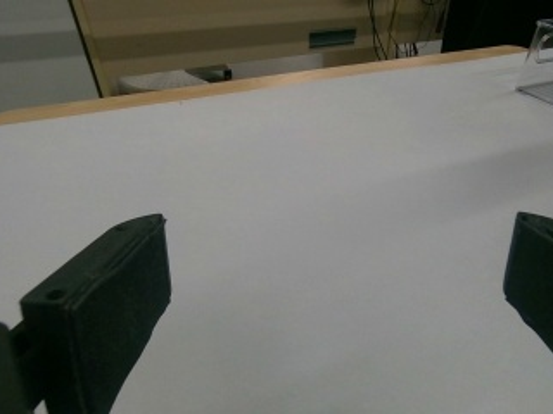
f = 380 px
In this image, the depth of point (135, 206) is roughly 26.2 centimeters.
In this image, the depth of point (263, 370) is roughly 16.6 centimeters.
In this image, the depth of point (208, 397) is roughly 15.7 centimeters.
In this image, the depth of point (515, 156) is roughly 30.4 centimeters.
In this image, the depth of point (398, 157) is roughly 30.5 centimeters.
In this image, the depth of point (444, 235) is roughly 23.0 centimeters.
